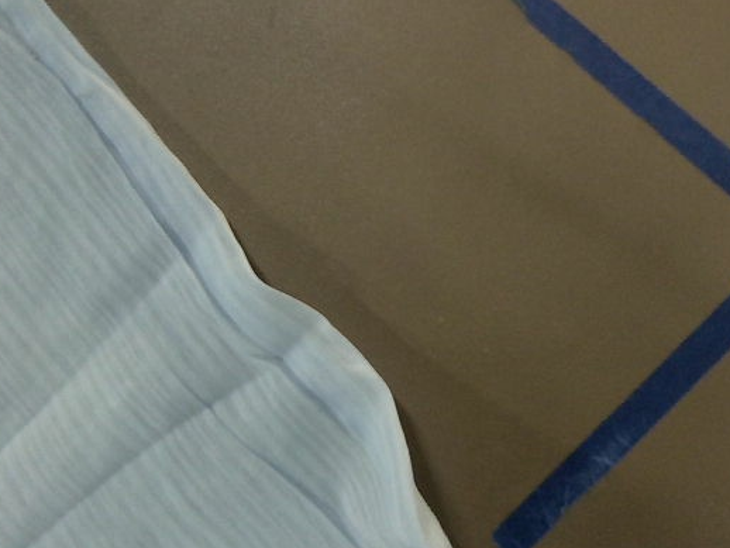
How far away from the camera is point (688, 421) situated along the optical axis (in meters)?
0.174

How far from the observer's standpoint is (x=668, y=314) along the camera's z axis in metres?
0.178

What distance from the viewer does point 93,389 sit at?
202mm

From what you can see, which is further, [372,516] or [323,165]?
[323,165]

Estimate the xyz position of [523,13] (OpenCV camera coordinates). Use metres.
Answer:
(0.048, -0.080, 0.196)

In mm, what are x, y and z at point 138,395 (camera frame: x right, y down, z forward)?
(-68, 37, 199)

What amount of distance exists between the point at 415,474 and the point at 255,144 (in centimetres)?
11.1

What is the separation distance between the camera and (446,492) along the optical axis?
0.600 ft

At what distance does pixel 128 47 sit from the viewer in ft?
0.715

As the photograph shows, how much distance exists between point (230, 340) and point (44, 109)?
10.1cm

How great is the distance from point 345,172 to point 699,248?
0.104m

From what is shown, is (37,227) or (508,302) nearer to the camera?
(508,302)

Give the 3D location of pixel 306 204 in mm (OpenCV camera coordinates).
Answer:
(-18, -21, 201)

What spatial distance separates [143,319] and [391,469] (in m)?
0.089

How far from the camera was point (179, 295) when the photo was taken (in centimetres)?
20.1

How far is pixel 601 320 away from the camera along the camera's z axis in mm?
181

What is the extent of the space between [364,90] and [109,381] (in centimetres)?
11.9

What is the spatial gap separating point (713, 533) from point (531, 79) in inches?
5.34

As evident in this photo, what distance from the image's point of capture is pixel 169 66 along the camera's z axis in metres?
0.214

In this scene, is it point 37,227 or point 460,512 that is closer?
point 460,512

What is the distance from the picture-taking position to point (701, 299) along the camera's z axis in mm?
177
